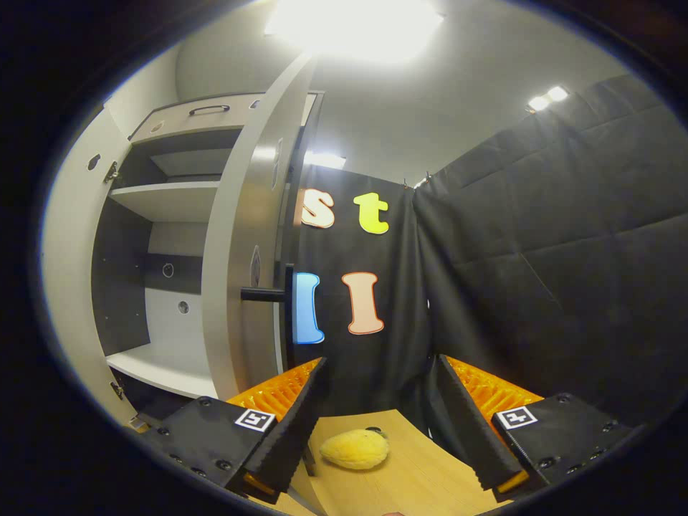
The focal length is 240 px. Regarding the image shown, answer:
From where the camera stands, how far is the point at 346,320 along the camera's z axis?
0.847 m

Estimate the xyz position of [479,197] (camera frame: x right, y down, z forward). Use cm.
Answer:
(49.9, -26.6, 72.4)

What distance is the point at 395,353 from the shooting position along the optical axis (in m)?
0.868

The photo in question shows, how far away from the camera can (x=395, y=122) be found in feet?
4.799

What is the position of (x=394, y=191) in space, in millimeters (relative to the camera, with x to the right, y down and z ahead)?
(260, -404, 1152)

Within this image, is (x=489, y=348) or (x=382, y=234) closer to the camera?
(x=489, y=348)

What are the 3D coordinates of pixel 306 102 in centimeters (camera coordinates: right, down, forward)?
(-9.8, -37.3, 37.5)

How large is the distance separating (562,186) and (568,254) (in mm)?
231

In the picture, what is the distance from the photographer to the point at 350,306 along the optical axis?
0.867 m

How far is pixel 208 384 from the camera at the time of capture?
362 mm

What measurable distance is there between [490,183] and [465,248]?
11.99 inches

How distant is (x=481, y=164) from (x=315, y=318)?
0.936 m

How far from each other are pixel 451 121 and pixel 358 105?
0.723 m

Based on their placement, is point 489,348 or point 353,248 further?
point 353,248

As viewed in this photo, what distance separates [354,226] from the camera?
98.8cm

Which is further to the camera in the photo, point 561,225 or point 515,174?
point 515,174

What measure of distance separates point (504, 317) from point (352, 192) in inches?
34.79

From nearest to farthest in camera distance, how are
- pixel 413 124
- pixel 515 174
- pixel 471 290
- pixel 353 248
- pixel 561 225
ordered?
1. pixel 561 225
2. pixel 515 174
3. pixel 471 290
4. pixel 353 248
5. pixel 413 124

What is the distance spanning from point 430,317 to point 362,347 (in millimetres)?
334

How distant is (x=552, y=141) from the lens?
1.308 feet

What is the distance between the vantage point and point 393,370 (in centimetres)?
84.7

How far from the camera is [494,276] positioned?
63.7 centimetres

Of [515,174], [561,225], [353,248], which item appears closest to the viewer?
[561,225]
